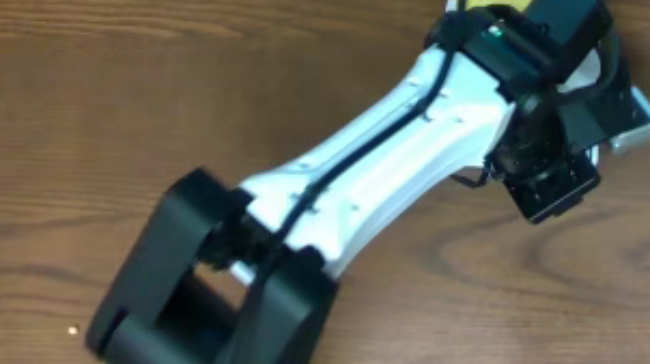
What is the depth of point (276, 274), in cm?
44.1
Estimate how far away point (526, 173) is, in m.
0.73
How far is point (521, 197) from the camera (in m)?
0.75
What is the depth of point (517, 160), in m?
0.71
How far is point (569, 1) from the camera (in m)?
0.67
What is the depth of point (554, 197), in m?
0.74
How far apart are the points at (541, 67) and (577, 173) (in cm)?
16.2
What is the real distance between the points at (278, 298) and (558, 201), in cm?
33.4
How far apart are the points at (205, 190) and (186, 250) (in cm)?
2.9
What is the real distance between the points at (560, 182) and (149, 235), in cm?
35.8
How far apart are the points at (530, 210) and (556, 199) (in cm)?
2.1
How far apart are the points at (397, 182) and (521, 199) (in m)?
0.25
